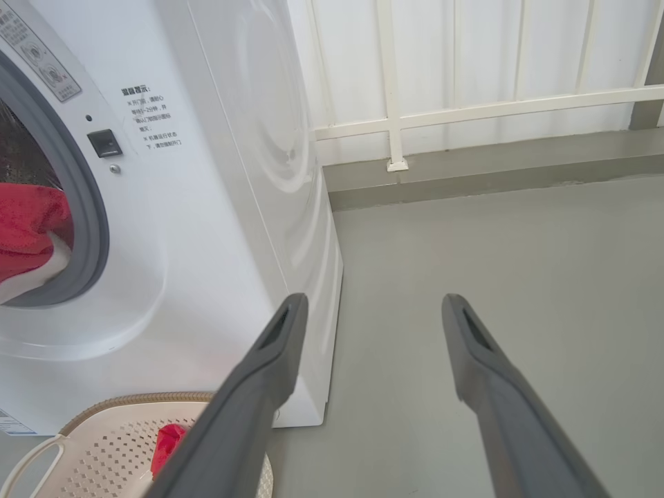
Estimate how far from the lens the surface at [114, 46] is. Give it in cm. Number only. 26.5
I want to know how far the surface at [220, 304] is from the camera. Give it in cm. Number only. 39.2
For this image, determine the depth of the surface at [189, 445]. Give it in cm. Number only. 6.2
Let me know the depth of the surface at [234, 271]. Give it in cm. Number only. 36.4
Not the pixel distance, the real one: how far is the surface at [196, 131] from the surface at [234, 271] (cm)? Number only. 13.9
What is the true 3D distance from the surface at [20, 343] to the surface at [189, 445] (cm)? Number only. 60.0
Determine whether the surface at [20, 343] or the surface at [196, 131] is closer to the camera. surface at [196, 131]
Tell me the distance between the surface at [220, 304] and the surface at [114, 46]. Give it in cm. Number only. 24.6
